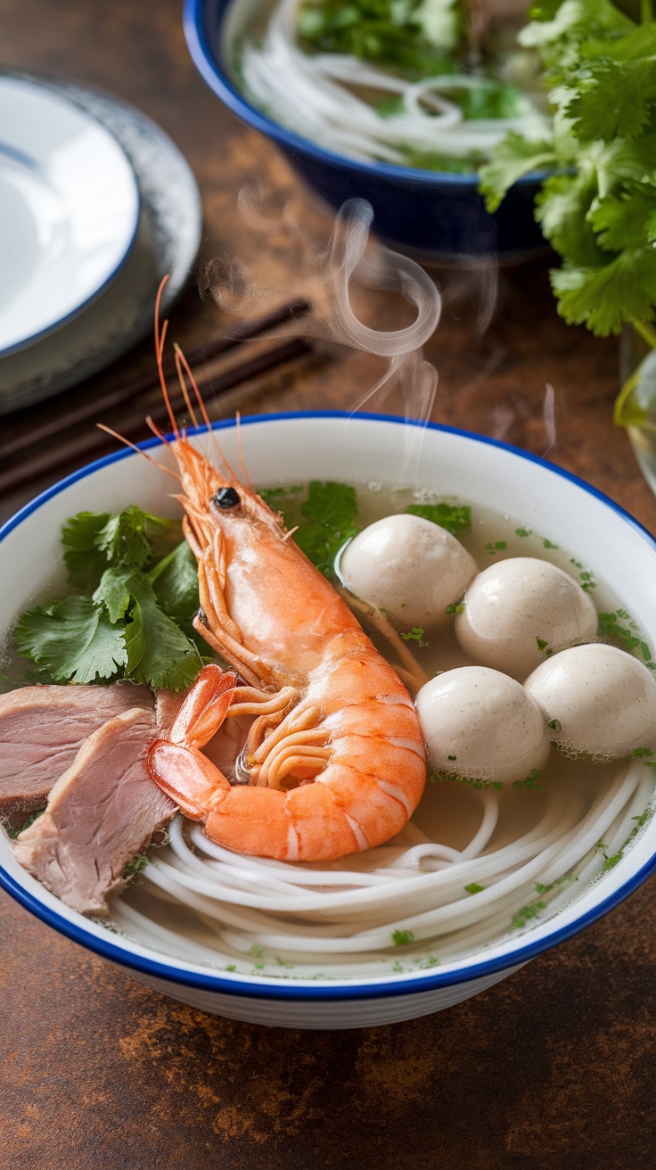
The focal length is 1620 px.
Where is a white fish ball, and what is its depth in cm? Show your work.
Pixel: (523, 614)
Edge pixels: (456, 630), (591, 598)
Apparent size = sqrt((591 - 456)^2 + (630 - 598)^2) = 139 px
True size: about 3.7 cm
Depth = focal length * true size / apparent size = 1620 * 3.7 / 139 = 43.1 cm
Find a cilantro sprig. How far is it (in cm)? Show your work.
Pixel: (119, 604)
Edge pixels: (79, 681), (161, 517)
Apparent size = sqrt((161 - 79)^2 + (681 - 517)^2) = 183 px
True size: about 4.9 cm
Depth = focal length * true size / apparent size = 1620 * 4.9 / 183 = 43.4 cm
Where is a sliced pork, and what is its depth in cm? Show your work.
Pixel: (98, 814)
Edge pixels: (59, 896), (150, 709)
Apparent size = sqrt((150 - 59)^2 + (896 - 709)^2) = 208 px
True size: about 5.0 cm
Depth = focal length * true size / apparent size = 1620 * 5.0 / 208 = 38.9 cm
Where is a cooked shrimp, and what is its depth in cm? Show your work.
Pixel: (285, 687)
Edge pixels: (159, 347), (334, 855)
Apparent size = sqrt((334 - 159)^2 + (855 - 347)^2) = 537 px
True size: about 13.9 cm
Depth = focal length * true size / apparent size = 1620 * 13.9 / 537 = 41.9 cm
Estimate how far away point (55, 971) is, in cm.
41.1
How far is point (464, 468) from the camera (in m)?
0.460
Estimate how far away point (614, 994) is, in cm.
40.8
